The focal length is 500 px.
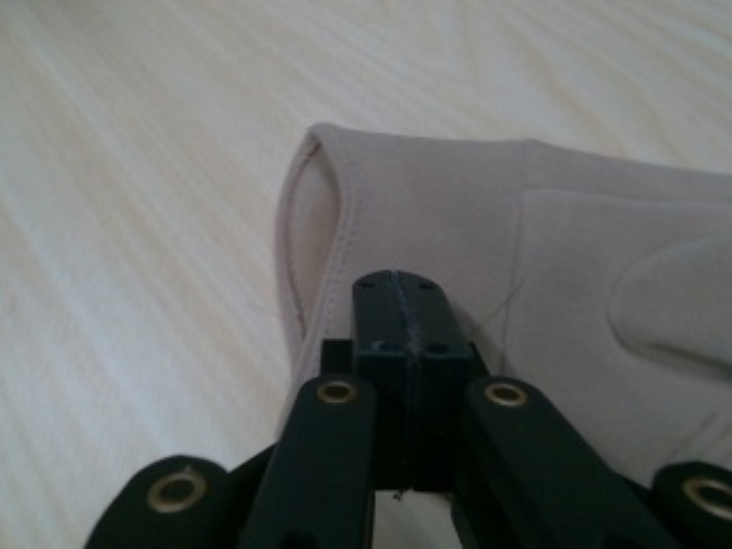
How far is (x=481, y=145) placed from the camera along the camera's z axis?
0.418 feet

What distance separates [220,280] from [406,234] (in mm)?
49

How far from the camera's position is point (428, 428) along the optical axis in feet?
0.247

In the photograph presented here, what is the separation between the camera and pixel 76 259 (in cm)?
13.0

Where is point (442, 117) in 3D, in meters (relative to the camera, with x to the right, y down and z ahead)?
(0.022, -0.045, 0.143)

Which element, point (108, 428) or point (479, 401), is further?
point (108, 428)

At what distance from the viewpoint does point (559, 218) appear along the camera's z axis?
0.362ft

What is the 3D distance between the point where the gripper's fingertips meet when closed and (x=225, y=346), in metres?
0.040

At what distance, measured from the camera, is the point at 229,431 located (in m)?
0.111

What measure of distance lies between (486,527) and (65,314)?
0.112 meters

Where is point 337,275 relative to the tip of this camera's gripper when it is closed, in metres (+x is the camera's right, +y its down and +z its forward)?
(-0.010, -0.006, -0.007)

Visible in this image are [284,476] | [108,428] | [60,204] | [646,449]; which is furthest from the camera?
[60,204]

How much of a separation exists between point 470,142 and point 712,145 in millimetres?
67

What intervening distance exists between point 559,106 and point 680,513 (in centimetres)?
11.7

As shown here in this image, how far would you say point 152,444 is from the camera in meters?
0.110

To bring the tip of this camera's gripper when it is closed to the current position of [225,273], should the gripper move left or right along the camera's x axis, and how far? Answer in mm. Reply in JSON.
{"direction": "left", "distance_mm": 40}

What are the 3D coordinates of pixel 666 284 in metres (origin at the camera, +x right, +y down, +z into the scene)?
(0.059, 0.002, 0.100)

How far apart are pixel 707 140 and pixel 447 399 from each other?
4.54 inches

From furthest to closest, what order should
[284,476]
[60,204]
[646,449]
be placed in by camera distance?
[60,204]
[646,449]
[284,476]

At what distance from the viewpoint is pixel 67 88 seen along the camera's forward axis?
0.505 ft

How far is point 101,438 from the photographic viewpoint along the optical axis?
0.366 ft

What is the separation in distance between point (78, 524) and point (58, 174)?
0.313ft

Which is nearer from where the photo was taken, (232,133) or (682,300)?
(682,300)

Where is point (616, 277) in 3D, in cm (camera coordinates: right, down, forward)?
(5.1, 0.1, 10.3)

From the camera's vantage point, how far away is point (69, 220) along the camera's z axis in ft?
0.441

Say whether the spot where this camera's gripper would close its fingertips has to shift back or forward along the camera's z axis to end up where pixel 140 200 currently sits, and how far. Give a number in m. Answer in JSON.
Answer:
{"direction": "forward", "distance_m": 0.023}

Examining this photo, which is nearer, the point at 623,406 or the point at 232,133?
the point at 623,406
